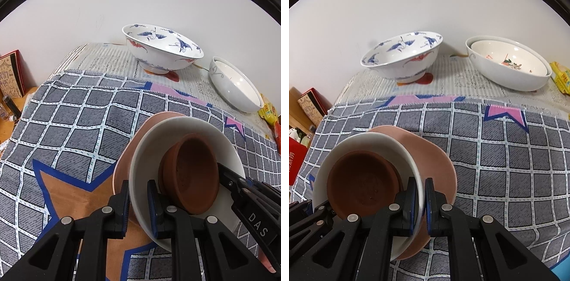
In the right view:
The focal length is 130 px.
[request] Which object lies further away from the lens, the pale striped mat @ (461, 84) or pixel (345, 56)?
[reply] pixel (345, 56)
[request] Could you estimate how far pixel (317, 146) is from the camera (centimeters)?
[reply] 22.4cm
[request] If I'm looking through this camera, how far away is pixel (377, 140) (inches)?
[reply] 4.7in
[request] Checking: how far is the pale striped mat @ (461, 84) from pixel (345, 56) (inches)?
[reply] 15.4in
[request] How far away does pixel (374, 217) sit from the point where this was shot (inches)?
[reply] 2.4in
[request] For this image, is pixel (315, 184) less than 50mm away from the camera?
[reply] no
